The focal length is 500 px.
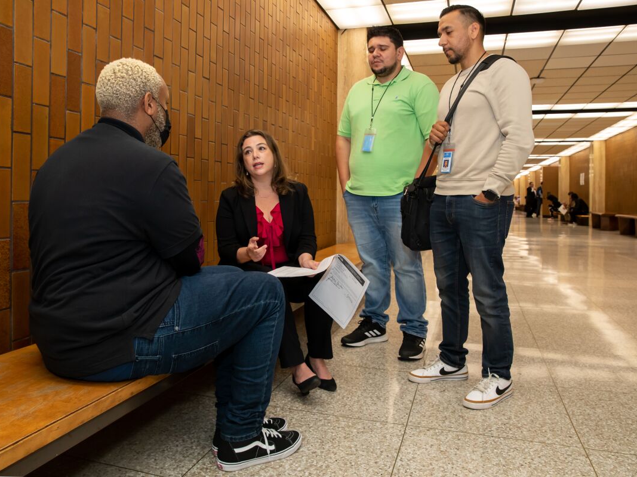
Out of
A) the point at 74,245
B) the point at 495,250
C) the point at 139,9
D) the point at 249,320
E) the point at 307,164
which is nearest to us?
the point at 74,245

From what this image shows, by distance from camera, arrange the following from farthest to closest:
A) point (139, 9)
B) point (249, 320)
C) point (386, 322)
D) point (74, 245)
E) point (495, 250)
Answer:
point (386, 322) > point (139, 9) > point (495, 250) > point (249, 320) > point (74, 245)

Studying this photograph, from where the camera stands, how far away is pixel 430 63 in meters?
7.74

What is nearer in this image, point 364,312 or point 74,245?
point 74,245

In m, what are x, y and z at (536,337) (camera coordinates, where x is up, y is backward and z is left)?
(-0.59, -2.96, -1.29)

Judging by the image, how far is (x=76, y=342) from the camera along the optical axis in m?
1.20

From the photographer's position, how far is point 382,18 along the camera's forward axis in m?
5.80

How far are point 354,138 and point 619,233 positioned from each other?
40.8 ft

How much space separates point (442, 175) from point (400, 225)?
1.98 feet

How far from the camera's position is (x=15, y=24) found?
64.9 inches

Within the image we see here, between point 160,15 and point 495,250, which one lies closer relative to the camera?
point 495,250

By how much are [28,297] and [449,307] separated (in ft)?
5.44

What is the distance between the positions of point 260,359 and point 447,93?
1.38m

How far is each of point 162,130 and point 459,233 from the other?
1.21 m

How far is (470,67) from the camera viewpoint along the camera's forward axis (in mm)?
2057

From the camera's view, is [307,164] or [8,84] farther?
[307,164]

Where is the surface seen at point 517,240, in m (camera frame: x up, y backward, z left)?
(-0.04, -10.26, -4.08)

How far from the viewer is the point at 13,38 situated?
1.64 meters

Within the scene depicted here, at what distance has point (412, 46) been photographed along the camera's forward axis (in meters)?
6.86

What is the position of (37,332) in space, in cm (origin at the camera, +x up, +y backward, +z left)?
(-24, -125, 71)

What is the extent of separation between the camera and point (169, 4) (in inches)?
99.1

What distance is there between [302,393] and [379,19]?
506 centimetres

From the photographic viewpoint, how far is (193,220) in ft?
4.32
